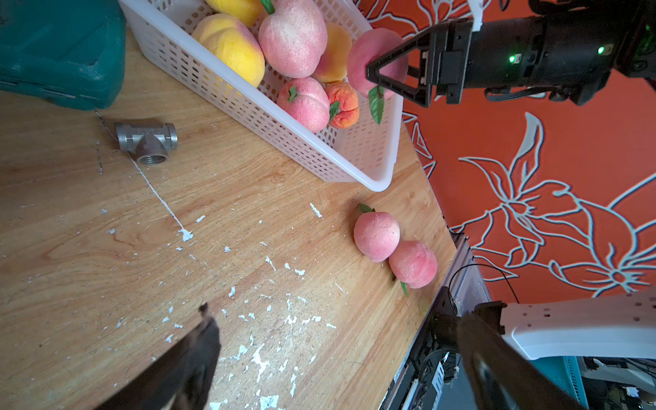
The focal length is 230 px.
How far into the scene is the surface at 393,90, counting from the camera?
Depth: 26.7 cm.
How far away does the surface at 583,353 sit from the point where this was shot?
That's 32.6 cm.
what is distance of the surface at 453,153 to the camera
It's roughly 63.5 cm from the lens.
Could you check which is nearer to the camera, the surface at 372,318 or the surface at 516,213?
Looks like the surface at 372,318.
